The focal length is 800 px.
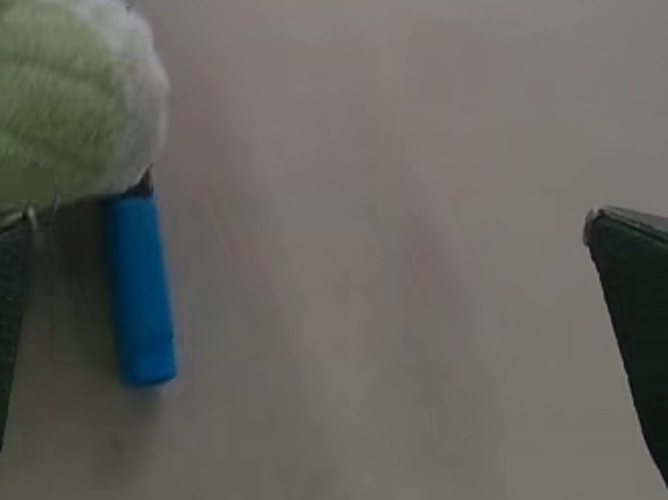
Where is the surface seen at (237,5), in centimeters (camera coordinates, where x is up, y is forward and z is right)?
(5.2, 16.5, -2.0)

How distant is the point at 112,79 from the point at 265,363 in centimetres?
5.8

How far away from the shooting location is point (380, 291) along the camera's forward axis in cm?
15.3

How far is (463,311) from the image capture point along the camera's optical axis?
0.156 metres

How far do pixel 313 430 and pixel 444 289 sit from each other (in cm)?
3.8

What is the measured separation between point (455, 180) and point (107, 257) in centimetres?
7.3

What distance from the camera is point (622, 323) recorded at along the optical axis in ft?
0.314

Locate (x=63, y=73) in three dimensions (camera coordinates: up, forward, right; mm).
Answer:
(24, 102, -36)

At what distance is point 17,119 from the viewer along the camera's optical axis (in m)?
0.101

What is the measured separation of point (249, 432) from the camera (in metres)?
0.135

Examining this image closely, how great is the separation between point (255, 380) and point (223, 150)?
0.044m

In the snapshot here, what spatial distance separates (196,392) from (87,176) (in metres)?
0.043

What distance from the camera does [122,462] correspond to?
12.4cm

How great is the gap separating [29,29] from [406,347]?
87 millimetres

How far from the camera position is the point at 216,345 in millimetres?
138

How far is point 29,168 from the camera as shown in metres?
0.106

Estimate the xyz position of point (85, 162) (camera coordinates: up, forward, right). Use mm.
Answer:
(12, 110, -35)

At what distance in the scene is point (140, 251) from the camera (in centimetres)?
13.0
